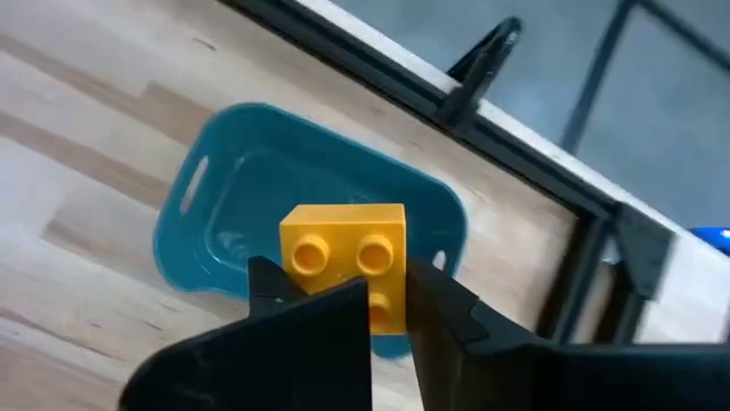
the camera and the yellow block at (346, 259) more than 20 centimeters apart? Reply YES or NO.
NO
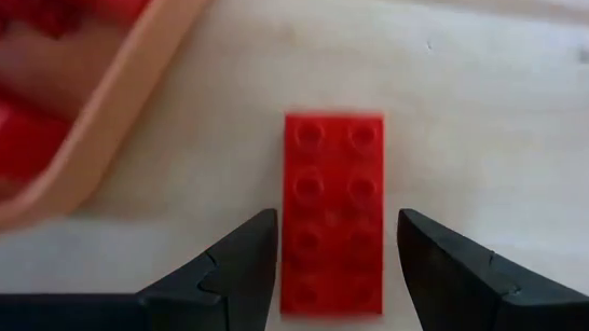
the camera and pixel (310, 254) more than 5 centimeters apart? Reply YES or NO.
YES
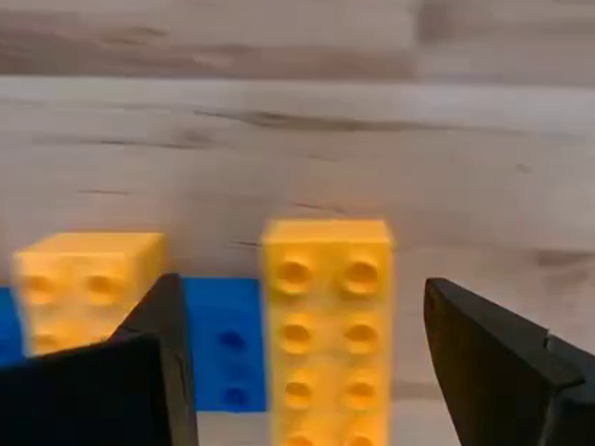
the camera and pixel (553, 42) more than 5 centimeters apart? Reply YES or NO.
YES
